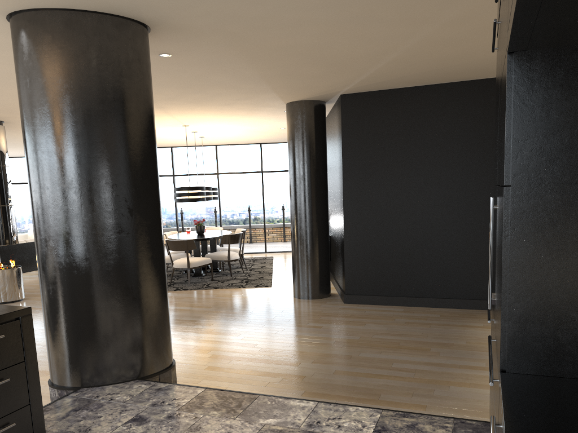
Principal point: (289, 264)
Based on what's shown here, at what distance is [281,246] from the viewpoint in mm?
12671

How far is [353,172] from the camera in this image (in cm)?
645

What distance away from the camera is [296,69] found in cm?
498

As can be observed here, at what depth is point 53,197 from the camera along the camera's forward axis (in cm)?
332

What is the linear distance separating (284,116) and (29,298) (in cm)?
504

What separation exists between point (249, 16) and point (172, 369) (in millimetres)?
2648

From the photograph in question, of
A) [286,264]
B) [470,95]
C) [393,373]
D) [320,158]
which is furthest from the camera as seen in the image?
[286,264]

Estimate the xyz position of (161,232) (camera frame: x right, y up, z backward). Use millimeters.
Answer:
(-958, 238, -3751)

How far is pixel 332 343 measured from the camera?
502 centimetres

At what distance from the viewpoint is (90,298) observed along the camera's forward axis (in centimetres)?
343

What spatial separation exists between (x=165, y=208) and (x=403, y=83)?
26.4 feet

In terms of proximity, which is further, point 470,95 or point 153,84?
point 470,95

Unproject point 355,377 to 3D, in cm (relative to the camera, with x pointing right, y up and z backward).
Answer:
(54, -93, -409)

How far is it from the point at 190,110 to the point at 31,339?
18.2 ft

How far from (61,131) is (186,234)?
21.4 ft

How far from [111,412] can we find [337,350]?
7.57 ft

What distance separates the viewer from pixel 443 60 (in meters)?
4.85

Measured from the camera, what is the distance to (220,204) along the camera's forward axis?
12.5m

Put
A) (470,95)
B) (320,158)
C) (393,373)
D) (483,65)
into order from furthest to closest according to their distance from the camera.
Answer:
(320,158) > (470,95) > (483,65) > (393,373)

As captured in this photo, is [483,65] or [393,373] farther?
[483,65]

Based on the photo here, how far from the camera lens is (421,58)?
474 cm

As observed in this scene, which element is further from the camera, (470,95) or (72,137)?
(470,95)

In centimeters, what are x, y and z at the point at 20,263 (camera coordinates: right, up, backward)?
(-514, 2, -951)
